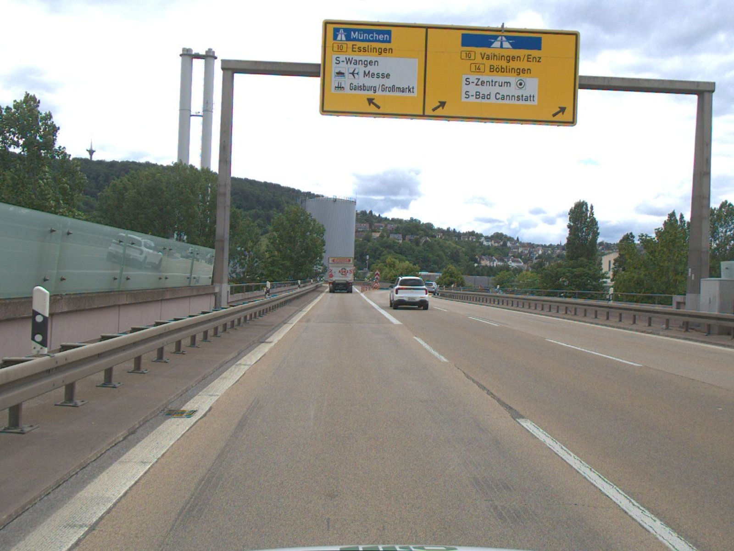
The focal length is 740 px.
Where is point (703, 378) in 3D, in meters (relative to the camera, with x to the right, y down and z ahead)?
(5.31, 1.55, 11.78)

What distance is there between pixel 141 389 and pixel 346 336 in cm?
1102

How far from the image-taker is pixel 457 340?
19.1m

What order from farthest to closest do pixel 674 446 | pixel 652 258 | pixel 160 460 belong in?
1. pixel 652 258
2. pixel 674 446
3. pixel 160 460

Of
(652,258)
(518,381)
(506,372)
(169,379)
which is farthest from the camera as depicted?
(652,258)

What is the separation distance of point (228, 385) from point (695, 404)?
6.09 meters

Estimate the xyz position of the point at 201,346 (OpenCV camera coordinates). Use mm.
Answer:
(-3257, 1336, 14559)

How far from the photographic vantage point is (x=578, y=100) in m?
23.1

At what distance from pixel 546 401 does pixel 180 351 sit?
6814mm

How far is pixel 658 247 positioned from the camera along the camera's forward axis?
103 feet

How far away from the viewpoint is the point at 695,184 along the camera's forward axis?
2384cm

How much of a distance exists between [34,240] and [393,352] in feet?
26.9

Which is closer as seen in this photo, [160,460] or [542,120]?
[160,460]

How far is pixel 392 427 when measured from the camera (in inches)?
298

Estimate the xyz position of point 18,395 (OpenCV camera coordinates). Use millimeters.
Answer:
(-2676, 877, 5666)

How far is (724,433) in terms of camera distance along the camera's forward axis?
751cm

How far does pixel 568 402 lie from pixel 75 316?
22.5 feet

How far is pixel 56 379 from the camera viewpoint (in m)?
6.44

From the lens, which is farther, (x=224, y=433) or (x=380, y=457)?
(x=224, y=433)

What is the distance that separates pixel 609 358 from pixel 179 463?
35.2 ft

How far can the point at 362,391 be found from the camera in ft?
32.5

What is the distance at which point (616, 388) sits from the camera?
34.8 ft

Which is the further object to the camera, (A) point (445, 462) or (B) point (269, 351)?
(B) point (269, 351)
